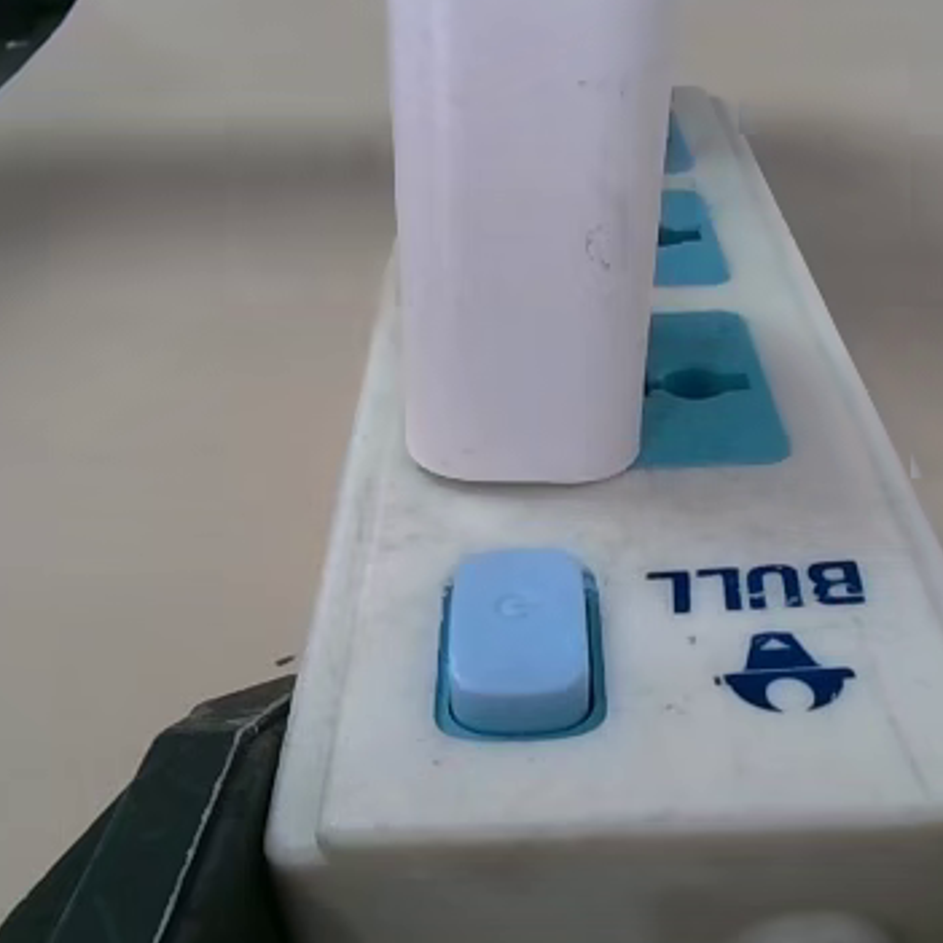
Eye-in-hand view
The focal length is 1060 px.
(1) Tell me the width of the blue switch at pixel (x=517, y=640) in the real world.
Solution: 0.4 inches.
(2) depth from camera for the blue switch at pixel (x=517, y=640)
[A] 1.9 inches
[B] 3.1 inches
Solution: [B] 3.1 inches
